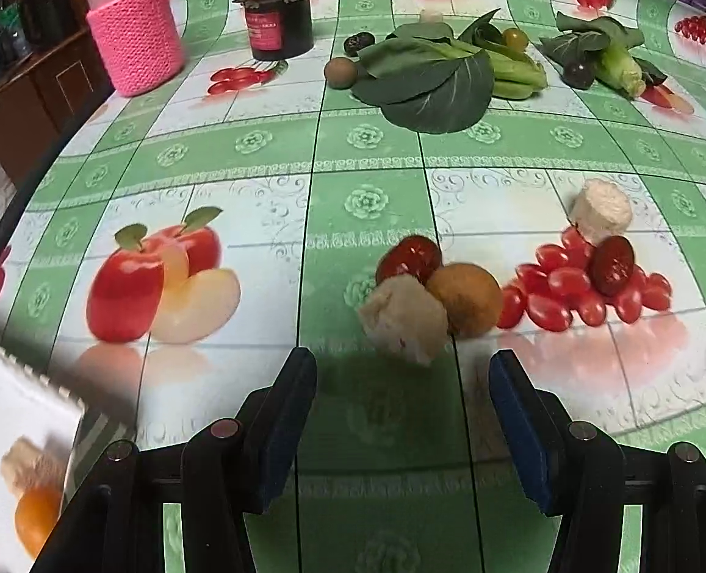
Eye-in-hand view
Between the red date at (409, 258) and the pale peeled chunk at (404, 320), the lens is nearest to the pale peeled chunk.
Of the two, the brown round fruit at (465, 298) and the spot at pixel (180, 182), the one nearest the camera is the brown round fruit at (465, 298).
The vector from the brown round fruit at (465, 298) to the pale peeled chunk at (404, 320) has a length of one inch.
Comparing the spot at pixel (256, 2) and the spot at pixel (287, 343), the more distant object is the spot at pixel (256, 2).
Comparing the spot at pixel (221, 356) and the spot at pixel (93, 267), the smaller distance from the camera belongs to the spot at pixel (221, 356).
From where the picture was taken, the spot at pixel (426, 412) is about five inches away.
